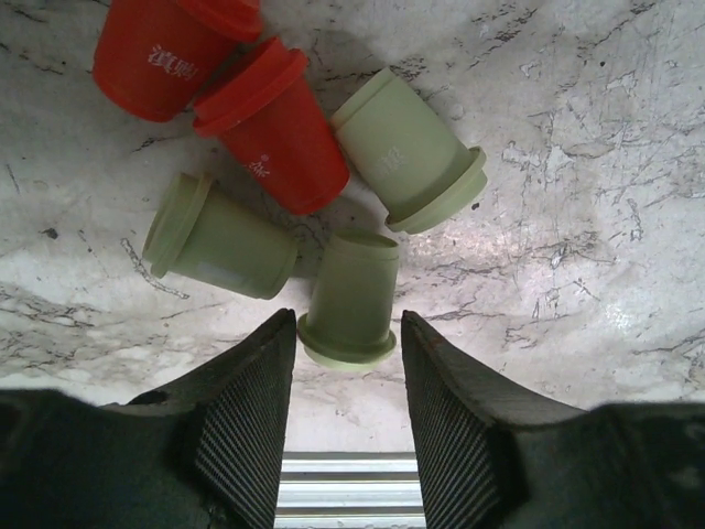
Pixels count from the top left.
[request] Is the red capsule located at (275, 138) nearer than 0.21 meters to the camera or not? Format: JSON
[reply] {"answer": true}
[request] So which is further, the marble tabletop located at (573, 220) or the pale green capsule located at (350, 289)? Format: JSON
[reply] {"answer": "marble tabletop"}
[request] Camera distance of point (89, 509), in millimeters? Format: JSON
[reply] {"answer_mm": 45}
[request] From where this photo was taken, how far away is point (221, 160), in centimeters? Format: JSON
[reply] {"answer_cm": 14.5}
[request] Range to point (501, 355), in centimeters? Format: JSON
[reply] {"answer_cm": 19.0}
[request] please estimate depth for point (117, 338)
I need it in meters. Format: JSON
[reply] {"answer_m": 0.178}
